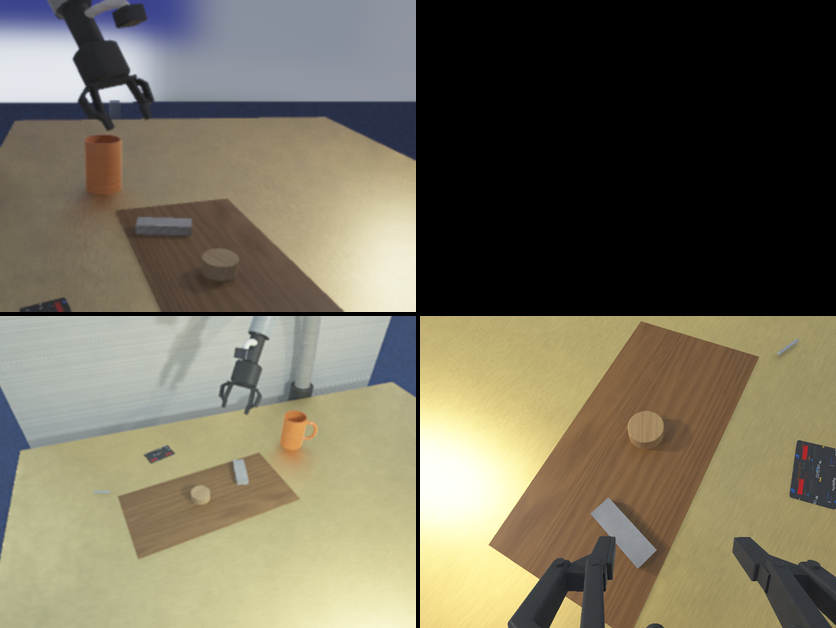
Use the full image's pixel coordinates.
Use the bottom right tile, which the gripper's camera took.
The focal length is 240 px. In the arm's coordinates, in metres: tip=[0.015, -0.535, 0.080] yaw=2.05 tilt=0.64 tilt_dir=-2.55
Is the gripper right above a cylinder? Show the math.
Cylinder: at (645, 430)
Going straight down, the gripper lands at: (661, 554)
Error right in the picture ≈ -0.017 m
Error up in the picture ≈ 0.163 m
Picture right, in the arm's axes = (cos(yaw), sin(yaw)) = (cos(2.05), sin(2.05)) = (-0.461, 0.887)
Picture up, in the arm's axes = (-sin(yaw), cos(yaw)) = (-0.887, -0.461)
Move = error right · picture right + error up · picture up = -0.017 · (-0.461, 0.887) + 0.163 · (-0.887, -0.461) = (-0.137, -0.090) m
New position = tip + move = (0.015, -0.535) + (-0.137, -0.090) = (-0.122, -0.625) m
Distance to move = √((-0.137)² + (-0.090)²) = 0.164 m
Lined up (within 0.02 m)? 0.164 ≥ 0.02, so no
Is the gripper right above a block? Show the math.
Block: at (623, 532)
Going straight down, the gripper lands at: (661, 554)
Error right in the picture ≈ -0.046 m
Error up in the picture ≈ 0.024 m
Picture right, in the arm's axes = (cos(yaw), sin(yaw)) = (cos(2.05), sin(2.05)) = (-0.461, 0.887)
Picture up, in the arm's axes = (-sin(yaw), cos(yaw)) = (-0.887, -0.461)
Move = error right · picture right + error up · picture up = -0.046 · (-0.461, 0.887) + 0.024 · (-0.887, -0.461) = (0.000, -0.052) m
New position = tip + move = (0.015, -0.535) + (0.000, -0.052) = (0.015, -0.587) m
Distance to move = √(0.000² + (-0.052)²) = 0.052 m
Lined up (within 0.02 m)? 0.052 ≥ 0.02, so no
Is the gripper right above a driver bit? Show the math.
Driver bit: at (787, 347)
Going straight down, the gripper lands at: (661, 554)
Error right in the picture ≈ 0.212 m
Error up in the picture ≈ 0.314 m
Picture right, in the arm's axes = (cos(yaw), sin(yaw)) = (cos(2.05), sin(2.05)) = (-0.461, 0.887)
Picture up, in the arm's axes = (-sin(yaw), cos(yaw)) = (-0.887, -0.461)
Move = error right · picture right + error up · picture up = 0.212 · (-0.461, 0.887) + 0.314 · (-0.887, -0.461) = (-0.376, 0.043) m
New position = tip + move = (0.015, -0.535) + (-0.376, 0.043) = (-0.361, -0.492) m
Distance to move = √((-0.376)² + 0.043²) = 0.378 m
Lined up (within 0.02 m)? 0.378 ≥ 0.02, so no
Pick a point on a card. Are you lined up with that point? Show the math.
Card: at (814, 475)
Going straight down, the gripper lands at: (661, 554)
Error right in the picture ≈ 0.203 m
Error up in the picture ≈ 0.100 m
Picture right, in the arm's axes = (cos(yaw), sin(yaw)) = (cos(2.05), sin(2.05)) = (-0.461, 0.887)
Picture up, in the arm's axes = (-sin(yaw), cos(yaw)) = (-0.887, -0.461)
Move = error right · picture right + error up · picture up = 0.203 · (-0.461, 0.887) + 0.100 · (-0.887, -0.461) = (-0.182, 0.134) m
New position = tip + move = (0.015, -0.535) + (-0.182, 0.134) = (-0.167, -0.401) m
Distance to move = √((-0.182)² + 0.134²) = 0.226 m
Lined up (within 0.02 m)? 0.226 ≥ 0.02, so no
